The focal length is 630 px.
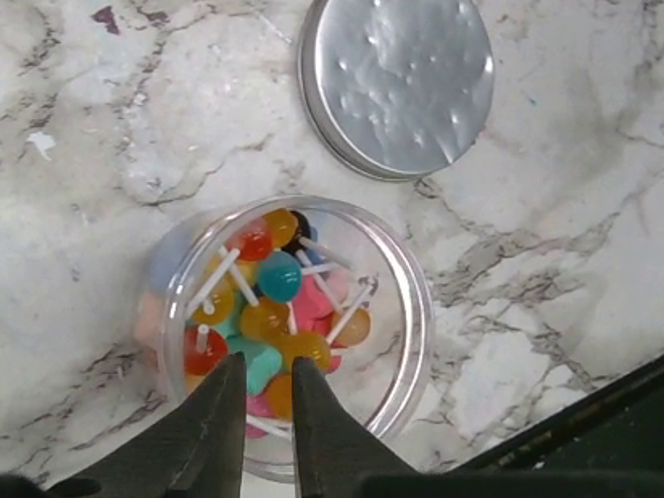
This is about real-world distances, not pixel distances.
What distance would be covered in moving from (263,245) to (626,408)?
0.783ft

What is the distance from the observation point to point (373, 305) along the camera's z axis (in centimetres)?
25.4

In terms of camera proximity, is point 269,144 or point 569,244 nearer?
point 269,144

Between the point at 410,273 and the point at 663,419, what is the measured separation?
0.205 metres

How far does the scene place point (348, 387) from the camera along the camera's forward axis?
253 mm

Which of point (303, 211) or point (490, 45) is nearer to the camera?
point (303, 211)

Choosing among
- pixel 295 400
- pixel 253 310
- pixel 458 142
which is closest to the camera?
pixel 295 400

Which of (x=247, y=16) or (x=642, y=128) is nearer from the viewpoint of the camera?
(x=247, y=16)

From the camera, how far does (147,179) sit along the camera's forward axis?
0.215 meters

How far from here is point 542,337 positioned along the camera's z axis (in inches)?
11.81

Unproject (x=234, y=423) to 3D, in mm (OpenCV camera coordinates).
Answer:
(-18, 33, 116)

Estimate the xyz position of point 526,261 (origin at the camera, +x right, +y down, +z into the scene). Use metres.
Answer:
(0.089, 0.006, 0.294)

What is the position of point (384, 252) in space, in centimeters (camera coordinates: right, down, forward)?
(1.8, 0.1, 22.8)

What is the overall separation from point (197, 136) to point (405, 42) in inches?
3.49

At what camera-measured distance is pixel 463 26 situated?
0.260 metres

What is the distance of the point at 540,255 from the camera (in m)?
0.298

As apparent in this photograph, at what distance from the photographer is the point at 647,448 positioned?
33.8 centimetres

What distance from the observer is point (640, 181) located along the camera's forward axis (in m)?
0.327

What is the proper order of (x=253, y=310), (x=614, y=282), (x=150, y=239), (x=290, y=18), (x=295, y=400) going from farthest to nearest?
(x=614, y=282) → (x=290, y=18) → (x=150, y=239) → (x=253, y=310) → (x=295, y=400)

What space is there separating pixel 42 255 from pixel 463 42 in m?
0.179

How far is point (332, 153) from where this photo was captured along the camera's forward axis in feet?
0.807

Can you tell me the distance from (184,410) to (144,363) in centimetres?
11.8

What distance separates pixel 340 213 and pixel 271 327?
4.6 centimetres
